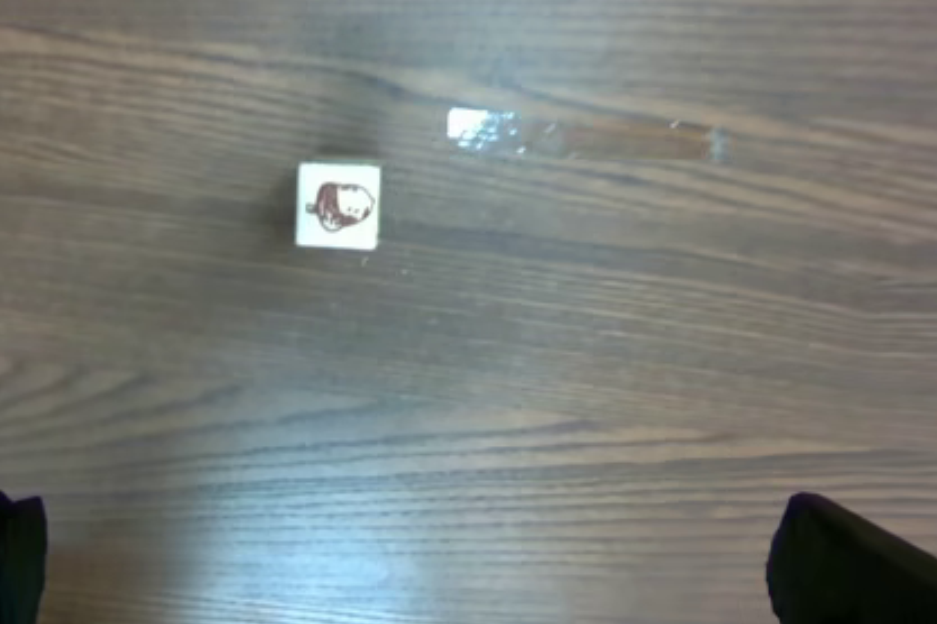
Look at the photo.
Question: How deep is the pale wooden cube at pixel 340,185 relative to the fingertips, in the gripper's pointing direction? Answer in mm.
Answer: 181 millimeters.

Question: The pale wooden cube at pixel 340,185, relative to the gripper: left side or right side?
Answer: Left.

